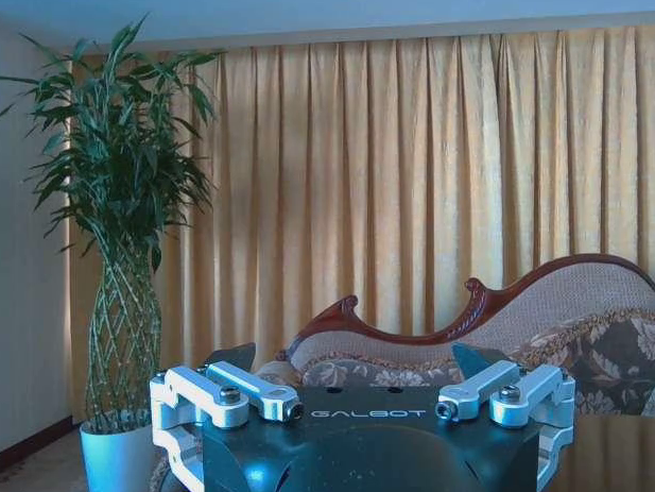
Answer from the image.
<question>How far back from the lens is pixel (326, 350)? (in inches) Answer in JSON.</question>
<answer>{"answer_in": 71.1}</answer>
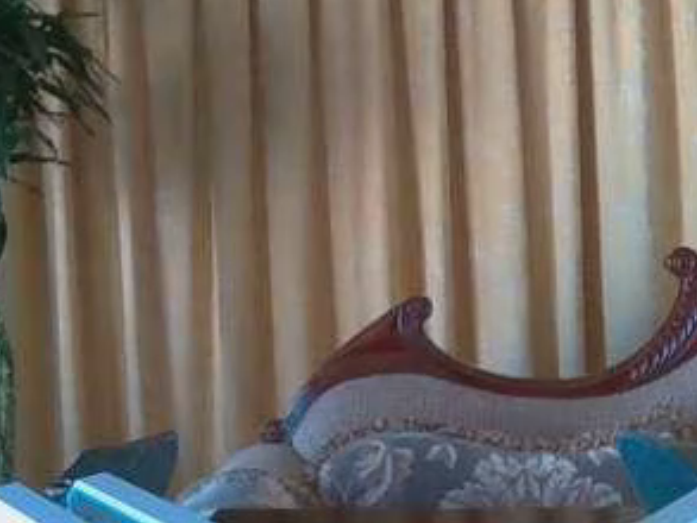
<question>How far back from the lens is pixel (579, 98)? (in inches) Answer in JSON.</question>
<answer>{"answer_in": 96.4}</answer>
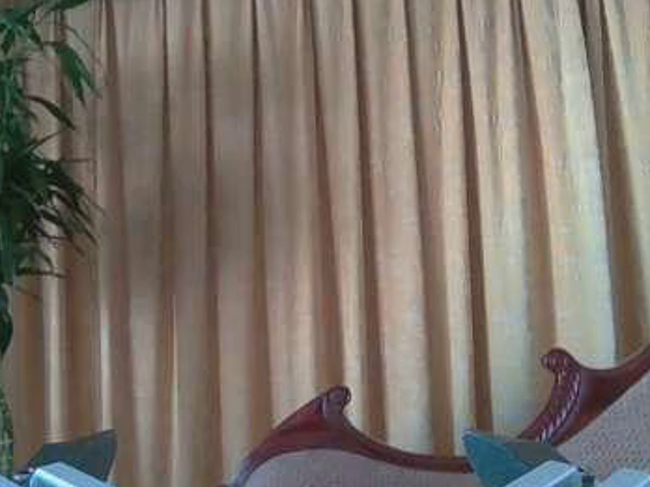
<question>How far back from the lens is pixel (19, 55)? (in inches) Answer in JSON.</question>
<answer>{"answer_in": 81.3}</answer>
